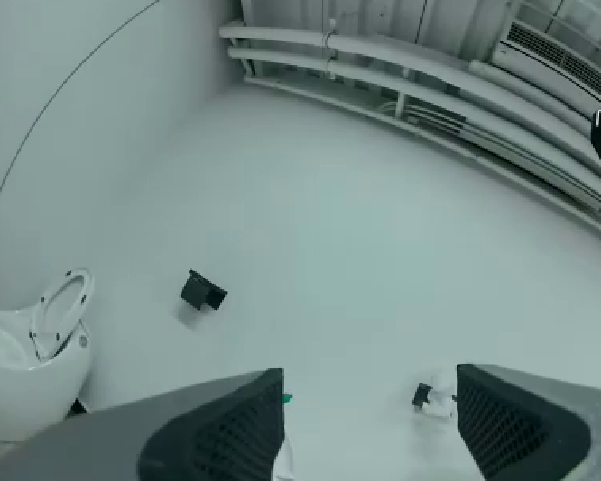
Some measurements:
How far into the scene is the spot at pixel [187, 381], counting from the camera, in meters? The spot at pixel [187, 381] sits about 1.016 meters away.
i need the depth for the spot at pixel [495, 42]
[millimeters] 851 millimeters or so.
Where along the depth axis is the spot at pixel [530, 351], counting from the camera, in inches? Estimated at 30.1 inches.
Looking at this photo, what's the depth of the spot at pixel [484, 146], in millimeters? The camera is 1236 millimeters from the spot at pixel [484, 146].
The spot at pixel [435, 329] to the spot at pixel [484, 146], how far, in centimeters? Looks like 126.9 centimeters.
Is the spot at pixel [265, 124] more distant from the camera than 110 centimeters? yes
